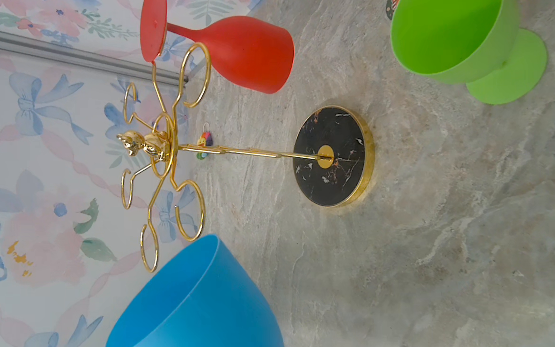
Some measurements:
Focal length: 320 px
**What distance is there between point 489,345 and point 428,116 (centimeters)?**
26.5 cm

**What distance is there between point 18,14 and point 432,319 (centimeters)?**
93.4 cm

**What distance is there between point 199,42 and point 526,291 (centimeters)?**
44.0 cm

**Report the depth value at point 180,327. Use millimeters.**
144 mm

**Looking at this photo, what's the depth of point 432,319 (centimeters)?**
40.8 cm

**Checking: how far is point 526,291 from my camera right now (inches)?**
13.4 in

